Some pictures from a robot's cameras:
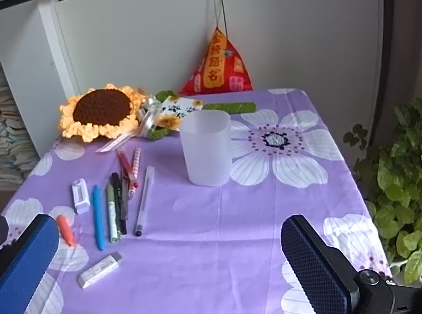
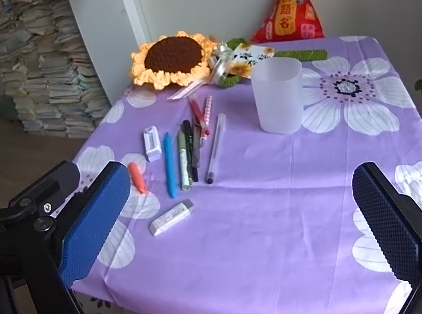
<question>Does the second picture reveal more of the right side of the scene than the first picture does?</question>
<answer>No.</answer>
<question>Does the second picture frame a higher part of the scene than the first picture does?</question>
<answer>No.</answer>
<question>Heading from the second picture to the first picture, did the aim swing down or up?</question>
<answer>Up.</answer>
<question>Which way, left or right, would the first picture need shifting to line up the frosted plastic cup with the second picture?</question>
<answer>Right.</answer>
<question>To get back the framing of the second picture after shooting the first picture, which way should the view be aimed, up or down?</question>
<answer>Down.</answer>
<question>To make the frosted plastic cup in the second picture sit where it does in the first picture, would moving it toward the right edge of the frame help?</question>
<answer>No.</answer>
